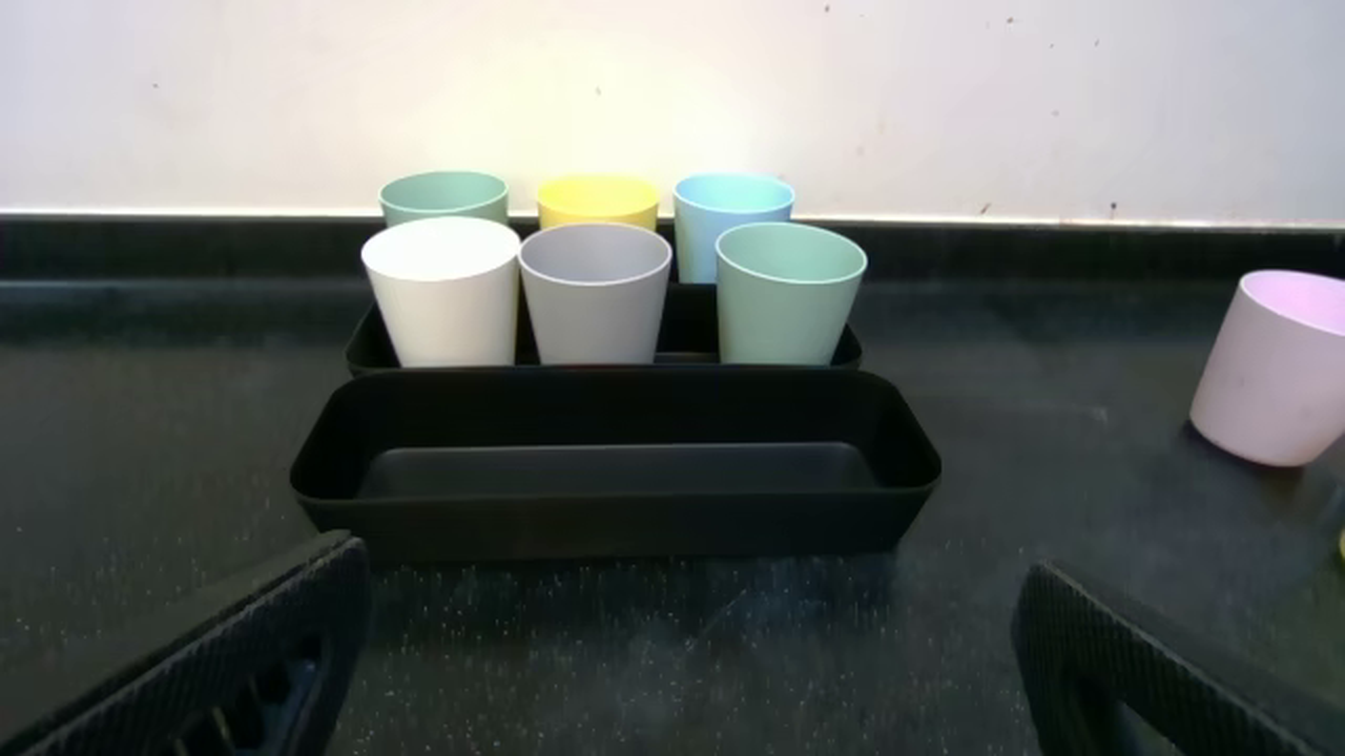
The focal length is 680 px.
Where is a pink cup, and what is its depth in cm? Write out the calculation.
Position in the image: (1268, 410)
Edge pixels: (1267, 271), (1267, 463)
Span in the image = 463 - 271 = 192 px
Actual span ~ 10.0 cm
Depth = focal length * actual span / span in the image = 680 * 10.0 / 192 = 35.4 cm
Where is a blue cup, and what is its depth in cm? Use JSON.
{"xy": [721, 190], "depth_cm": 43.1}
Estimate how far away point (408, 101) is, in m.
0.43
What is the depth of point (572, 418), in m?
0.33
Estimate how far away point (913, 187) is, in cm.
47.8
